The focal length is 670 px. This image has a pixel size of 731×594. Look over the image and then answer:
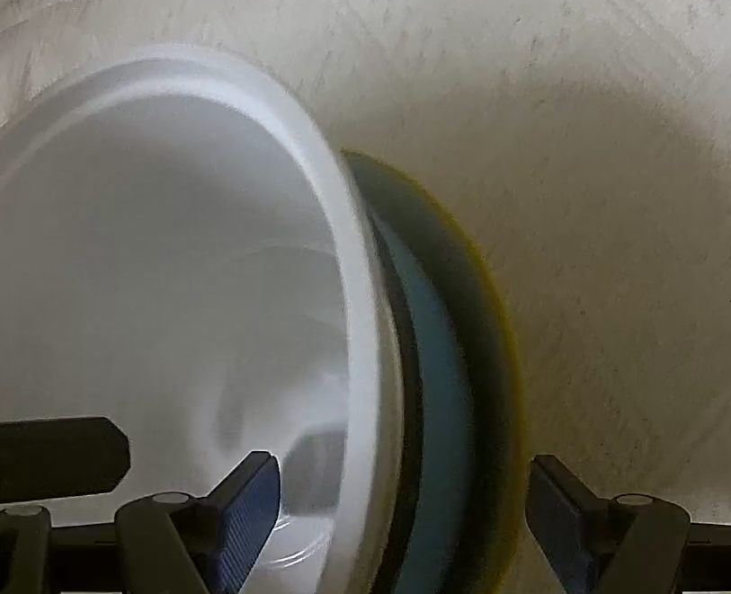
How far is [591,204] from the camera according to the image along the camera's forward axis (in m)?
0.191

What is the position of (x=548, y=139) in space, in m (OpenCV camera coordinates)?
(0.058, -0.051, 0.206)

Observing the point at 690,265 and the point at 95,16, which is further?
the point at 95,16

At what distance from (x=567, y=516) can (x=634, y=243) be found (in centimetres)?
10.5

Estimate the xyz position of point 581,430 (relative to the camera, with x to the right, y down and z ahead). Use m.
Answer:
(0.058, 0.036, 0.174)

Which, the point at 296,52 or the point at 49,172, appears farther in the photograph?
the point at 296,52

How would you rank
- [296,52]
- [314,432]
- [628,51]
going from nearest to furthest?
1. [314,432]
2. [628,51]
3. [296,52]

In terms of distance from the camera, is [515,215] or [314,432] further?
[515,215]

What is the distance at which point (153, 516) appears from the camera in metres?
0.087

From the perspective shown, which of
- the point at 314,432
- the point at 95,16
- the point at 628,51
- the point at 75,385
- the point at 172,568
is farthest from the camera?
the point at 95,16

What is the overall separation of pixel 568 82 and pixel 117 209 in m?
0.146

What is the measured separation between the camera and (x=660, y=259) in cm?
17.5

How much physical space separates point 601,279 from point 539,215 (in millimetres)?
30

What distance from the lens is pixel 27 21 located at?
409 millimetres

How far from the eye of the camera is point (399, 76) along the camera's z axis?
25.1cm

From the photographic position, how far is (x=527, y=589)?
0.554 ft

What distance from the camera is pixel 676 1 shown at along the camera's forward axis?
0.193m

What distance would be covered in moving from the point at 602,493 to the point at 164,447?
11.6 cm

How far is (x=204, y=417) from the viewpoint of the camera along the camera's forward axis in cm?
16.6

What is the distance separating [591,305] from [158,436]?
124 millimetres

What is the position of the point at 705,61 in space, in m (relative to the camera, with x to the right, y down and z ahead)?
(0.105, -0.074, 0.182)

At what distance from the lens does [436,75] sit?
9.46 inches

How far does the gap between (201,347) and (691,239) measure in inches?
5.31
